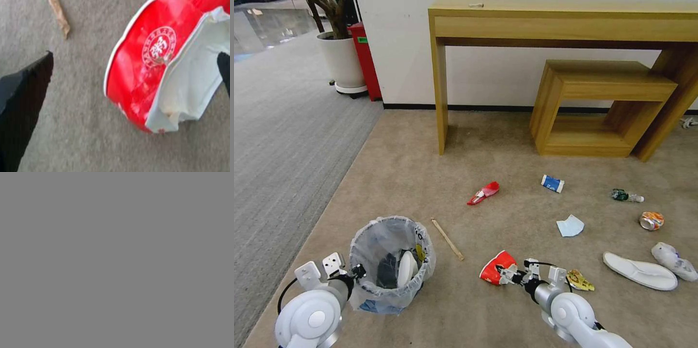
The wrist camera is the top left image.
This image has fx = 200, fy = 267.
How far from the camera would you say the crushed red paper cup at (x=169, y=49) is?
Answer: It's about 0.193 metres away.
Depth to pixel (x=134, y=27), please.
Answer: Roughly 0.240 metres.
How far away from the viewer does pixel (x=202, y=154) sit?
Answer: Roughly 0.213 metres.
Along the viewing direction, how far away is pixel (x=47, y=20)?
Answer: It's about 0.353 metres away.
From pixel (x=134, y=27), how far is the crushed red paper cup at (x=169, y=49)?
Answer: Estimated: 0.061 metres.
